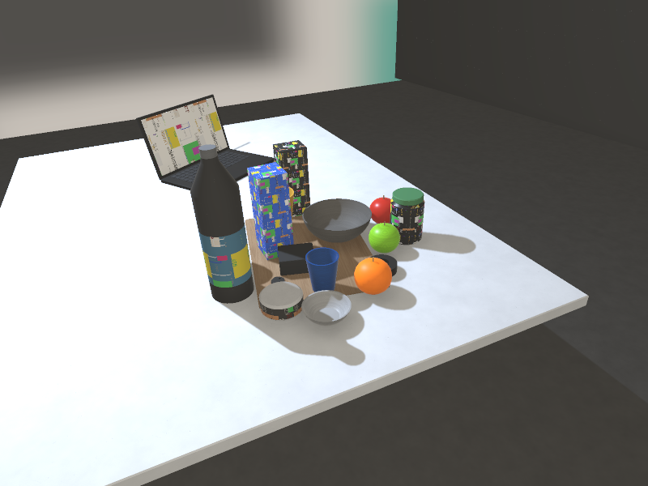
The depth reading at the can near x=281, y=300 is 86 cm.
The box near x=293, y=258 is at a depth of 98 cm.
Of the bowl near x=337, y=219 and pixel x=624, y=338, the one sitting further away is pixel x=624, y=338.
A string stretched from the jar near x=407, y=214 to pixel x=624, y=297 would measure 157 cm.
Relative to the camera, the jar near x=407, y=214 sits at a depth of 103 cm.
